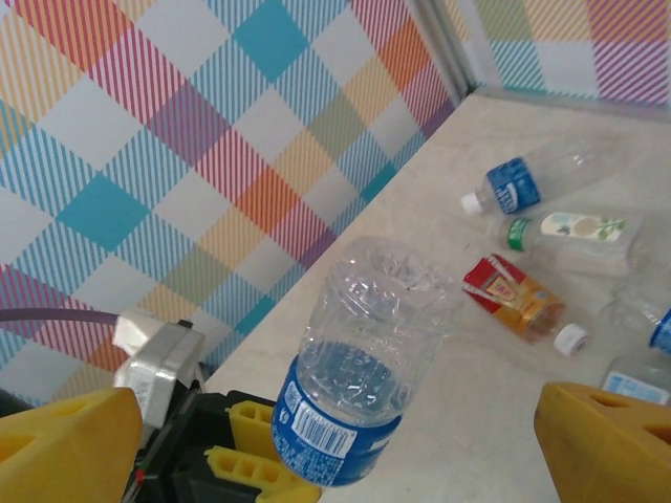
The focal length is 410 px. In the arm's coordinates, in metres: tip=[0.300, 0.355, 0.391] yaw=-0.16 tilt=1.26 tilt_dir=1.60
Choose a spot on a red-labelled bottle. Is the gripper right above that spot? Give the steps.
Red-labelled bottle: at (509, 296)
Spot straight below the gripper: below the picture
Offset right in the picture ~ 0.024 m
Offset up in the picture ~ 0.221 m
Picture right, in the arm's axes = (cos(yaw), sin(yaw)) = (cos(-0.16), sin(-0.16)) = (0.987, -0.159)
Picture up, in the arm's axes = (-sin(yaw), cos(yaw)) = (0.159, 0.987)
Move = offset right * picture right + offset up * picture up = 0.024 * (0.987, -0.159) + 0.221 * (0.159, 0.987) = (0.059, 0.214) m
Target = tip + move = (0.300, 0.355) + (0.059, 0.214) = (0.359, 0.569) m
Length of the move = sqrt(0.059**2 + 0.214**2) = 0.222 m
Lined up (within 0.02 m)? 0.222 >= 0.02, so no
